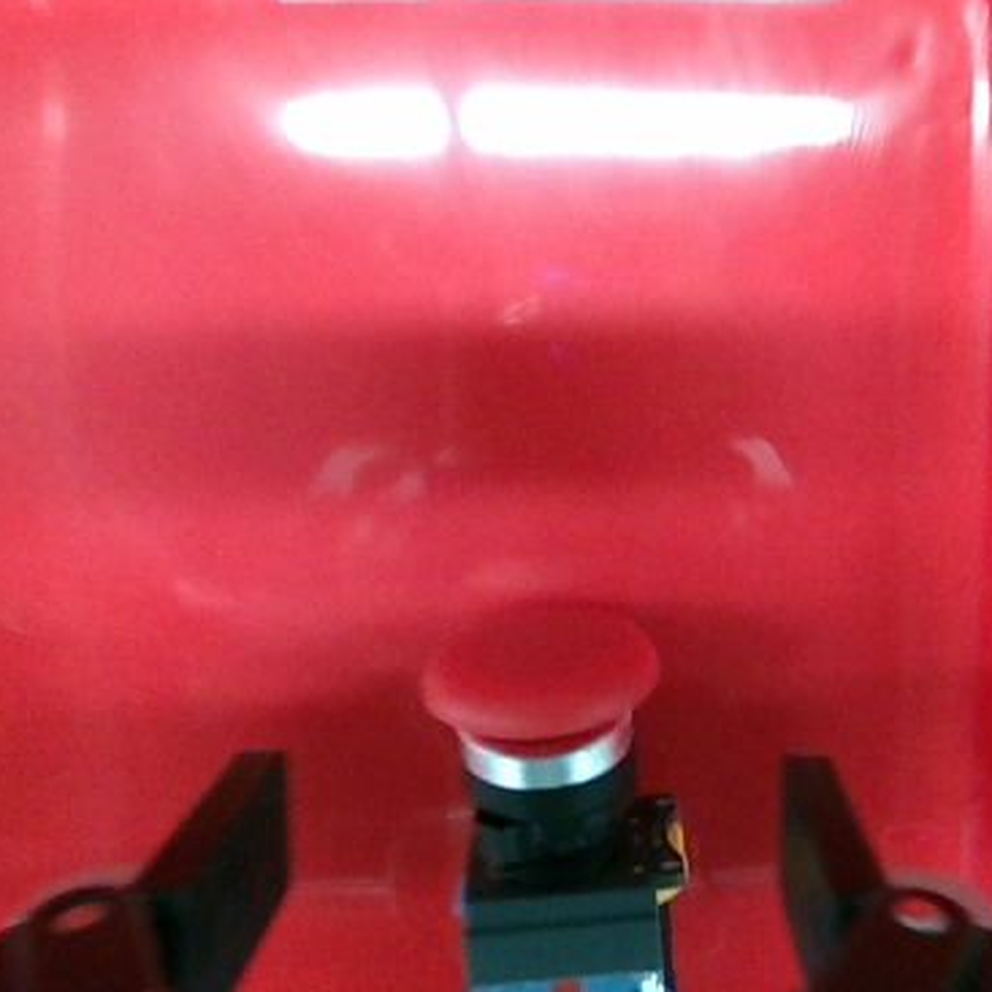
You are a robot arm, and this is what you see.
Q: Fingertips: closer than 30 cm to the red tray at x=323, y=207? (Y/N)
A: Y.
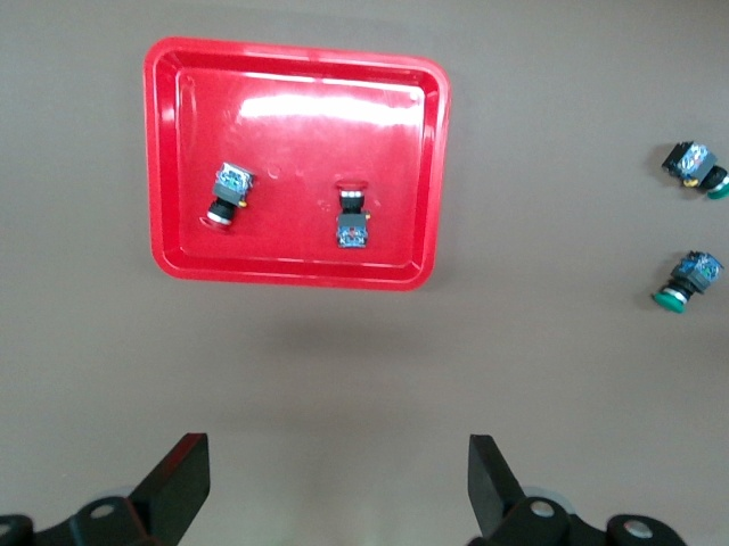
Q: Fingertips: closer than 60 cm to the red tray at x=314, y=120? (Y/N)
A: Y.
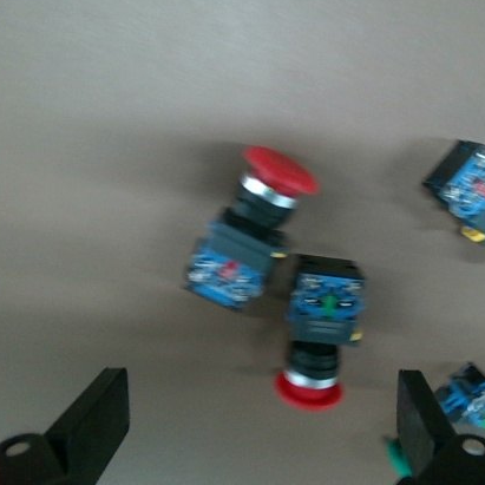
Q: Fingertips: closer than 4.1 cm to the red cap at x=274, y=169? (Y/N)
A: N.
